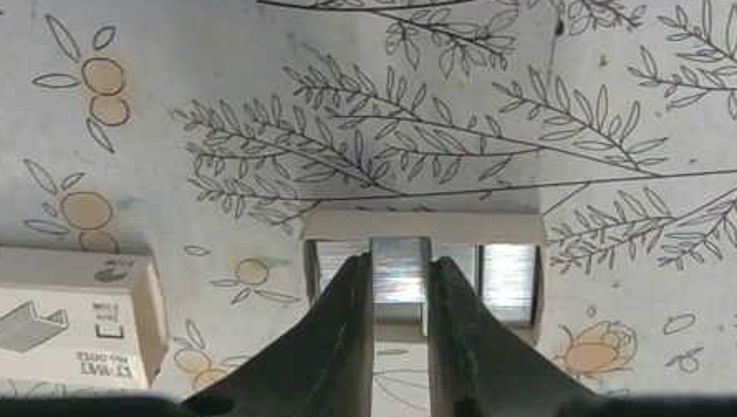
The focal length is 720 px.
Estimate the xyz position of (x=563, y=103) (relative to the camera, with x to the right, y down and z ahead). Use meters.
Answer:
(0.042, -0.023, 0.152)

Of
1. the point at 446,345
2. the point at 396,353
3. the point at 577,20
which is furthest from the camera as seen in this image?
the point at 396,353

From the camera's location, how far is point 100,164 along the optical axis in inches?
6.79

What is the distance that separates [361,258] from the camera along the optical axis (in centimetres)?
15.1

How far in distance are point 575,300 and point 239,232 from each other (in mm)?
85

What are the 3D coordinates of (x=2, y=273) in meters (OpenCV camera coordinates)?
(-0.088, 0.016, 0.178)

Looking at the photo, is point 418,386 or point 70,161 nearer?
point 70,161

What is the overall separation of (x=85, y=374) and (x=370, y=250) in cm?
8.1

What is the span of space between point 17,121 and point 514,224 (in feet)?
0.385

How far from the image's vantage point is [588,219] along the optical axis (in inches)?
6.51

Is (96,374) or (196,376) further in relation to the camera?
(196,376)

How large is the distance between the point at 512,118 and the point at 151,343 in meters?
0.107

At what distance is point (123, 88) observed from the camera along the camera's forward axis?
162 millimetres

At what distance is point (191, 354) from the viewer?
0.658 feet

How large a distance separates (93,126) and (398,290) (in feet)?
0.262

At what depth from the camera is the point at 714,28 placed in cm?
14.0

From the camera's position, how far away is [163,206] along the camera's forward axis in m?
0.177

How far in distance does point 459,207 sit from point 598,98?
0.132 feet

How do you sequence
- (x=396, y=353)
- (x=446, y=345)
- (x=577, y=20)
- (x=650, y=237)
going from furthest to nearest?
1. (x=396, y=353)
2. (x=650, y=237)
3. (x=577, y=20)
4. (x=446, y=345)

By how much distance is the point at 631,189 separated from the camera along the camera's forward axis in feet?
0.525

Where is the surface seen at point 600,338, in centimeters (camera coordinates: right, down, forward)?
(6.0, 3.3, 18.2)

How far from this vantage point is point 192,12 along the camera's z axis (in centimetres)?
15.1

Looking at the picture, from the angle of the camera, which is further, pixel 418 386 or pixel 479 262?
pixel 418 386
